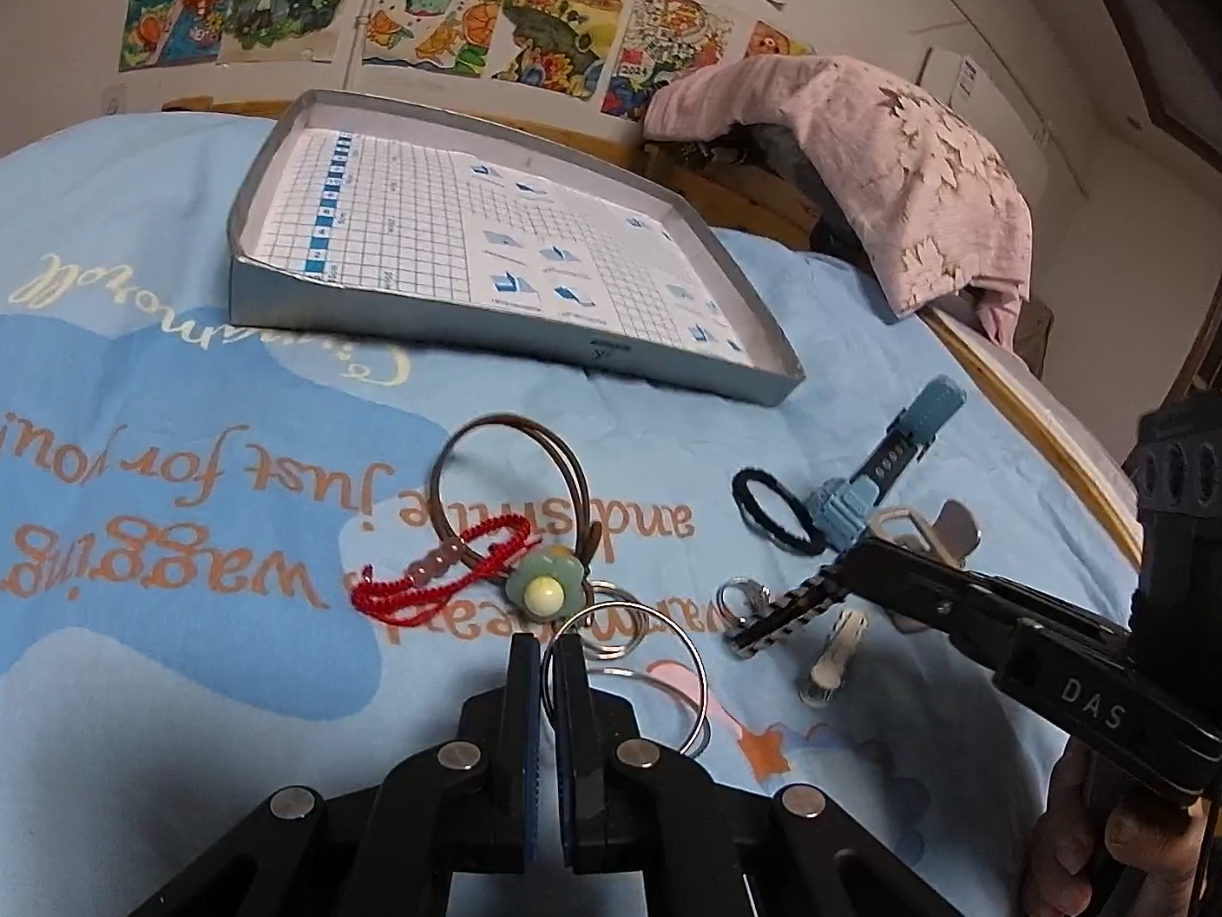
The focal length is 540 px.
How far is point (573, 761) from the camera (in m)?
0.079
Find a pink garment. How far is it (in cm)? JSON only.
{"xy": [929, 197], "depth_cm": 45.0}
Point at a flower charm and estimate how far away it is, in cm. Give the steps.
Position in the image: (543, 585)
Edges: (523, 557), (576, 611)
Size in the image = √((576 - 523)² + (611 - 557)²) = 76 px
True size ≈ 2.3 cm
Depth = focal length × true size / size in the image = 540 × 2.3 / 76 = 16.3 cm
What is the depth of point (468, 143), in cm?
35.5
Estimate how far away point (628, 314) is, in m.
0.325
